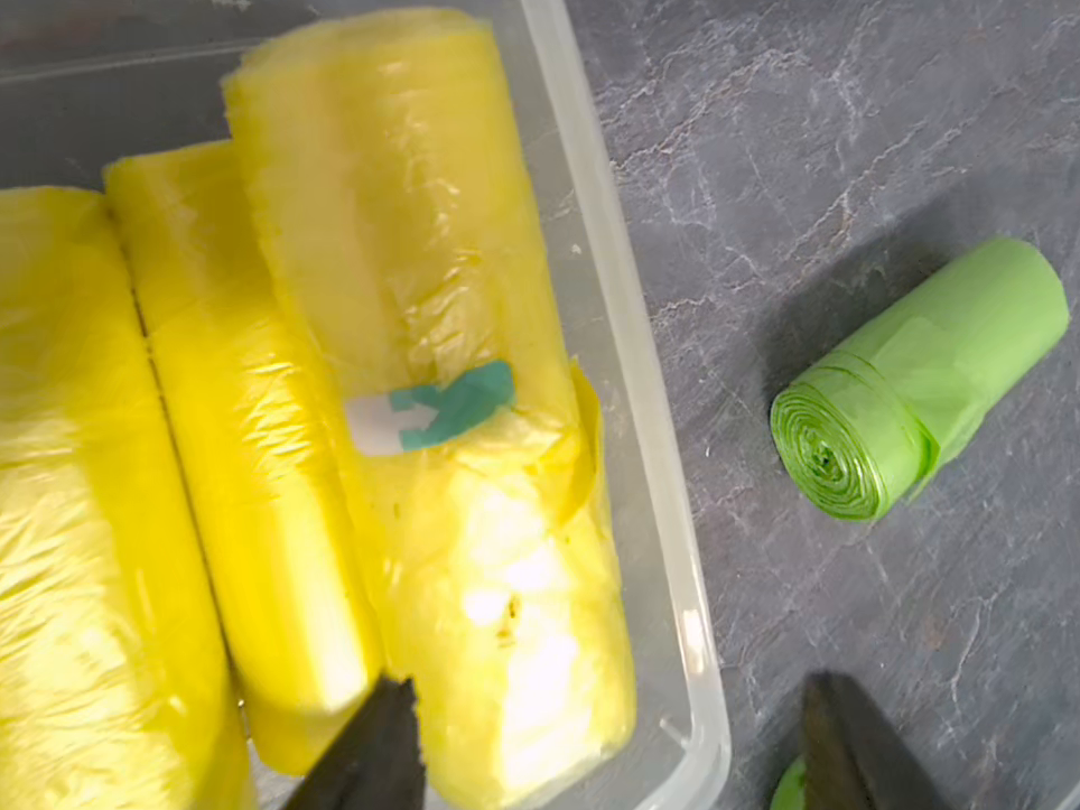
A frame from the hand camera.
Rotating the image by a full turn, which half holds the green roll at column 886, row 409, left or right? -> Right.
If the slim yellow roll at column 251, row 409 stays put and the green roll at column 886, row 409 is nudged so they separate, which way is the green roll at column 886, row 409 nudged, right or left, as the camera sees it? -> Right.
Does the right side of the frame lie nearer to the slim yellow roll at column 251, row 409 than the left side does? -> No.
